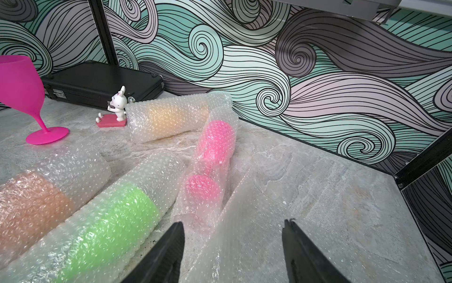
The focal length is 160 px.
> For alignment with the bubble-wrap sheet at (x=87, y=250), how should the TCP move sideways and vertically in the tool frame? Answer in a sentence.
Move 17.6 cm to the left and 11.1 cm down to align with the bubble-wrap sheet at (x=87, y=250).
> How far left/right must the TCP travel to sit in line with the bubble wrap sheet at (x=41, y=197)? Tell me briefly.
27.6 cm to the left, roughly.
> If the end effector travels 20 cm straight along where it's pointed, does it stop short of the bubble wrap sheet at (x=41, y=197)? (Y/N)
N
